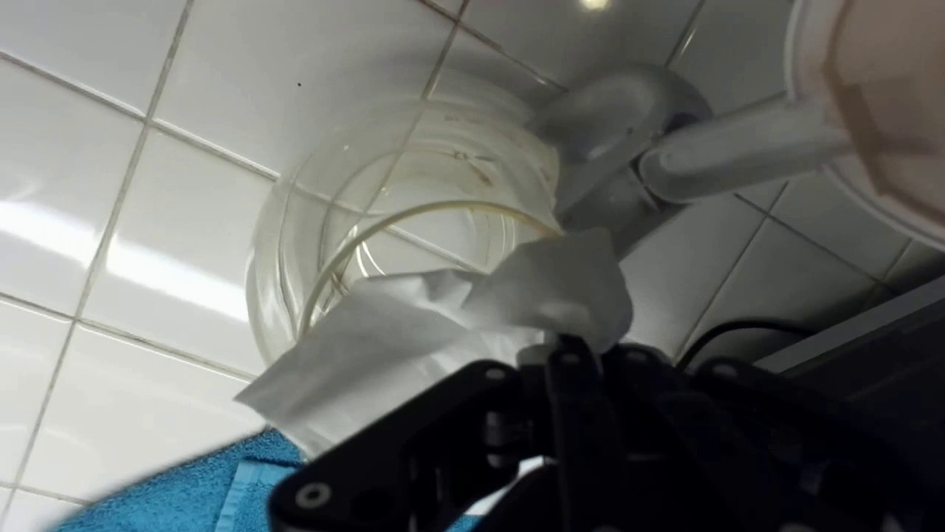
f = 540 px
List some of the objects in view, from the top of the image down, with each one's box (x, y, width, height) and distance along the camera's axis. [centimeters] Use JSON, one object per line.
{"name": "clear glass bowl", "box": [247, 102, 311, 262], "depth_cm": 29.4}
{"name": "blue towel", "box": [55, 431, 246, 101], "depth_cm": 32.2}

